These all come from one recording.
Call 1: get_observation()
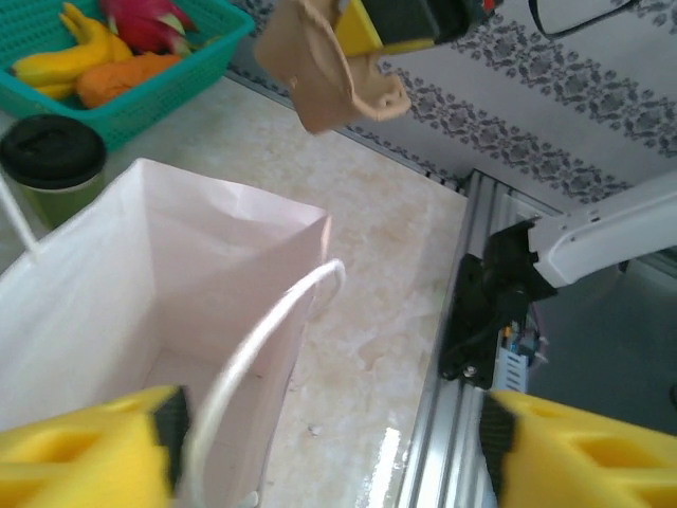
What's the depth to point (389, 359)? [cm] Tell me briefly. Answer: 49.4 cm, roughly.
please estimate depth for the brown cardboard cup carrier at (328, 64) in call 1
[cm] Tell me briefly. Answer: 20.5 cm or so.
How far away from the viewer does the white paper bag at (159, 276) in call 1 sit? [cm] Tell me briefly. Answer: 31.0 cm or so.
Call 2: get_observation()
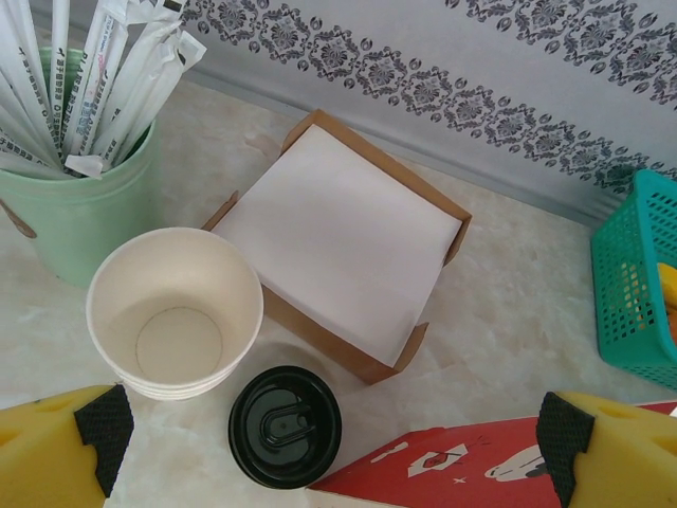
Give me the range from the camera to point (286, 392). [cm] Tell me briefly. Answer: Roughly 34.7 cm.
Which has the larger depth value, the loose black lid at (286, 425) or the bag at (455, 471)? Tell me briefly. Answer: The loose black lid is farther.
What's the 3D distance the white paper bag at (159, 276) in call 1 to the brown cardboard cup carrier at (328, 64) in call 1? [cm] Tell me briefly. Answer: Around 19.9 cm, point to point.
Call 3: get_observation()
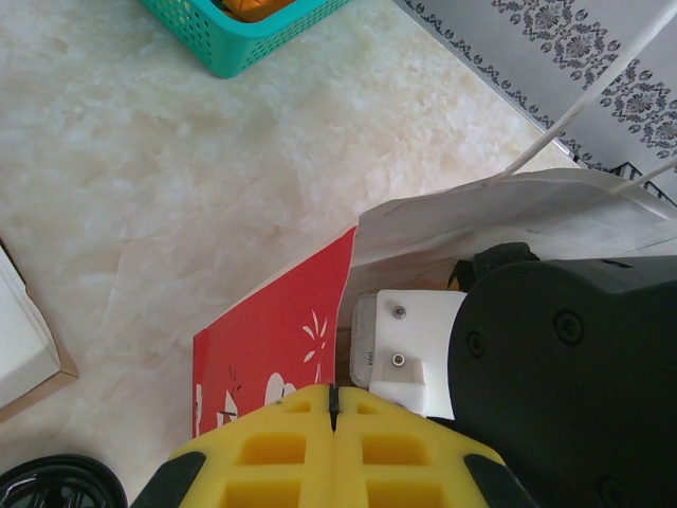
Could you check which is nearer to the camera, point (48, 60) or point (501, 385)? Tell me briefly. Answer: Closer: point (501, 385)
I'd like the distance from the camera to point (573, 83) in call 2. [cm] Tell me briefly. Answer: Close to 46.4 cm.
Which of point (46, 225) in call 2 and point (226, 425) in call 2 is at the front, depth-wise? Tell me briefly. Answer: Looks like point (46, 225) in call 2.
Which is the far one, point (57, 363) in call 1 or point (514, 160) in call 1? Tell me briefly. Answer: Point (514, 160) in call 1, I'd say.
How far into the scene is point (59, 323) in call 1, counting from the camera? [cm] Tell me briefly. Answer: 22.2 cm.
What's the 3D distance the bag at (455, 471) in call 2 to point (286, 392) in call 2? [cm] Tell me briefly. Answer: They're about 16.2 cm apart.
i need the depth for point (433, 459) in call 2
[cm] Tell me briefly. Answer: That's 25.5 cm.
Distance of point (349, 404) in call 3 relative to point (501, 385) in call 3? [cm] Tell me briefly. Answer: It comes to 3.5 cm.
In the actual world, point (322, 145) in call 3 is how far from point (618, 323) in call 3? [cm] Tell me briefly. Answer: Best guess: 40.7 cm.
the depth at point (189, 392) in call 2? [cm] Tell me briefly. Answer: Looks like 22.2 cm.
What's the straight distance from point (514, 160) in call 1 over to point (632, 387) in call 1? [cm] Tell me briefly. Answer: Roughly 39.4 cm in a straight line.
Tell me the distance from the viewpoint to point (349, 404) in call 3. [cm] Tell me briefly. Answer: It's roughly 8.2 cm from the lens.
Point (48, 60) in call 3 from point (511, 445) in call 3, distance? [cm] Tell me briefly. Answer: Around 45.6 cm, point to point.
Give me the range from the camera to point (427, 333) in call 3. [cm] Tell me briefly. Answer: Roughly 17.3 cm from the viewpoint.
